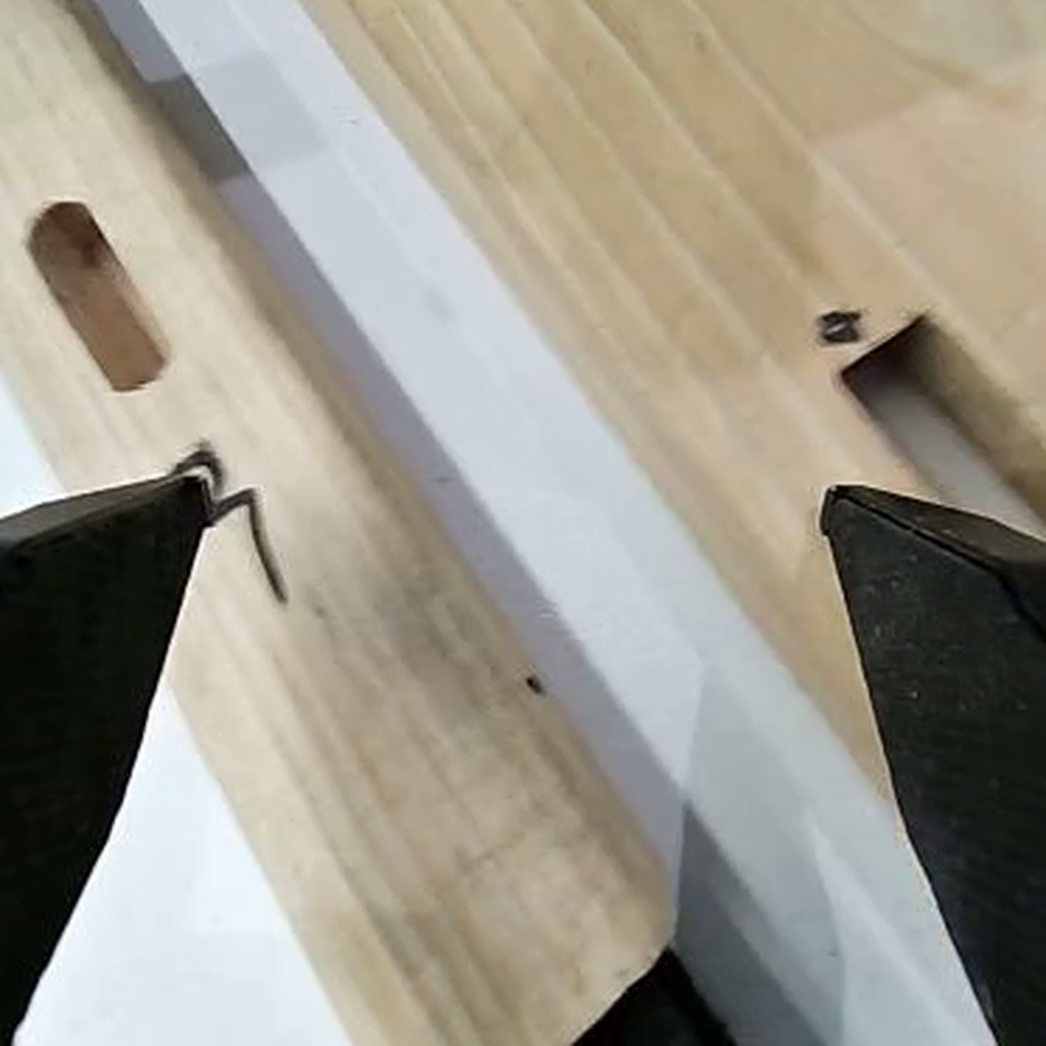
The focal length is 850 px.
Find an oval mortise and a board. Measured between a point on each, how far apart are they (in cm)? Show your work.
Oval mortise: at (82, 273), depth ≈ 12.9 cm
Board: at (469, 890), depth ≈ 10.3 cm
Difference in the image plane ≈ 10.0 cm
Depth difference = 12.9 − 10.3 = 2.6 cm
Total distance = √(difference in the image plane² + depth difference²) = √(10.0² + 2.6²) = 10.3 cm
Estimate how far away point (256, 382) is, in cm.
12.0
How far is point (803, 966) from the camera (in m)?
0.110
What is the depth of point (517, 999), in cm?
9.9
